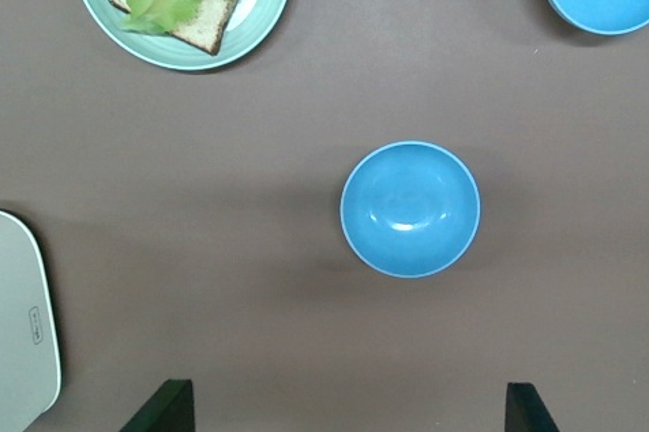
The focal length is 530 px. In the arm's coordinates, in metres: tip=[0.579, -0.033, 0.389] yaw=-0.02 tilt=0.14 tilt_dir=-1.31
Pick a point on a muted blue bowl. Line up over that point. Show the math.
Muted blue bowl: pixel (411, 209)
Where the gripper would land: (360, 177)
Offset right in the image ≈ 0.051 m
Offset up in the image ≈ -0.039 m
Image right, in the arm's axes = (cos(yaw), sin(yaw)) = (cos(-0.02), sin(-0.02)) = (1.000, -0.020)
Image up, in the arm's axes = (-sin(yaw), cos(yaw)) = (0.020, 1.000)
Move = offset right × image right + offset up × image up = 0.051 × (1.000, -0.020) + (-0.039) × (0.020, 1.000) = (0.050, -0.040) m
Target = tip + move = (0.579, -0.033) + (0.050, -0.040) = (0.629, -0.073) m
Length of the move = √(0.050² + (-0.040)²) = 0.064 m
Lined up to begin with (within 0.02 m)? 0.064 ≥ 0.02, so no
